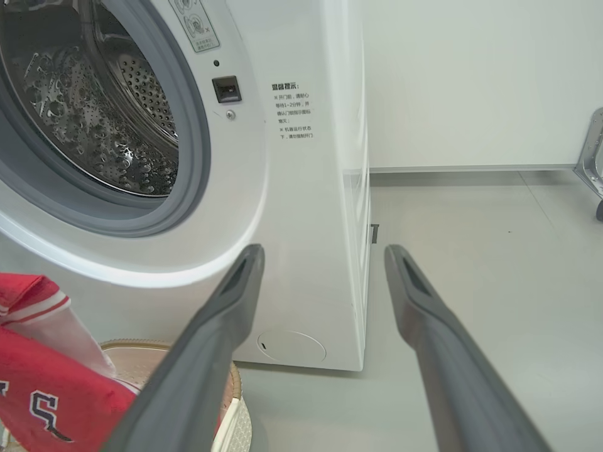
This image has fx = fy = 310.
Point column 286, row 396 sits 47.9 cm from the camera.
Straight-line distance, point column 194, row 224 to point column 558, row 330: 60.3 cm.
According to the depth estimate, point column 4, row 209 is 41.2 cm from the camera.
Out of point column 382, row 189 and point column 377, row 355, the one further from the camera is point column 382, row 189.
